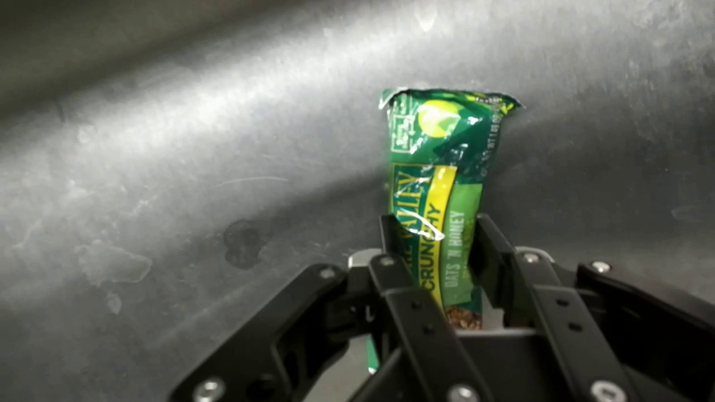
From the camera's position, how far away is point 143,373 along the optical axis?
0.209 m

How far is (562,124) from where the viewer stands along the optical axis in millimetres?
170

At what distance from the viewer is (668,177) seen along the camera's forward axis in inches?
6.73

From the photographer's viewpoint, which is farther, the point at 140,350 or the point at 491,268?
the point at 140,350

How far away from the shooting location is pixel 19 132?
7.14 inches

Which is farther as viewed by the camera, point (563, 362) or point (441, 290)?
point (441, 290)

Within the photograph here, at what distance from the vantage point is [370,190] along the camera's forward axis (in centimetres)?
18.2

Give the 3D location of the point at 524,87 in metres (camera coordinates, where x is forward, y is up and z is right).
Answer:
(0.167, 0.045, 0.067)

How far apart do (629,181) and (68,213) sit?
25.1 centimetres

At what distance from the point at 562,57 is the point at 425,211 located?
0.084 m

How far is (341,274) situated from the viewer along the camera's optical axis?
4.77 inches

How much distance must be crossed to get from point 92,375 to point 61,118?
0.428 feet

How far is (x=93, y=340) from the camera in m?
0.205

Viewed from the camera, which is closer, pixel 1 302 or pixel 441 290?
pixel 441 290

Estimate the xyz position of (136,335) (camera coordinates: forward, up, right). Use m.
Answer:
(0.204, -0.070, -0.113)

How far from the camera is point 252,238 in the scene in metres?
0.190

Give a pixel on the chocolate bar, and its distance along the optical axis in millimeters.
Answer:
(438, 178), 149 millimeters

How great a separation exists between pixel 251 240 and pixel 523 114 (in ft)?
0.434
